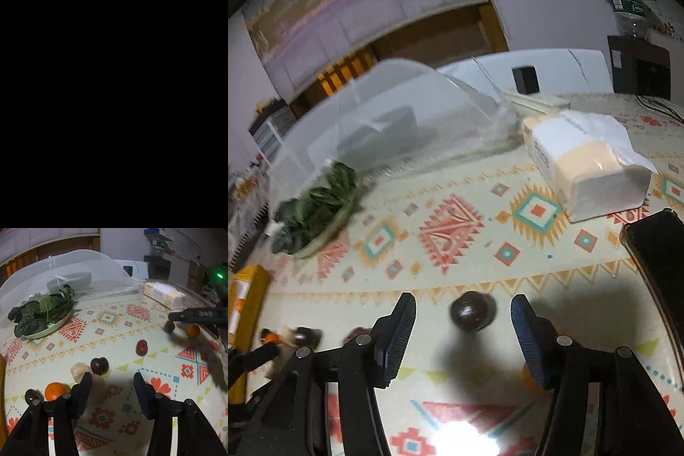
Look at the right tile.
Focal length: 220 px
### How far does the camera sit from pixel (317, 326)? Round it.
Close to 8 inches.

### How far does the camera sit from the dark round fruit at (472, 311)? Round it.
Close to 5 inches.

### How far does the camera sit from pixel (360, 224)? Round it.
Close to 12 inches.

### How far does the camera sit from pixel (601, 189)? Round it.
Close to 6 inches.

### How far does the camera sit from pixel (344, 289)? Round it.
Close to 9 inches.

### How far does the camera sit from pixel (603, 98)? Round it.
Close to 14 inches.

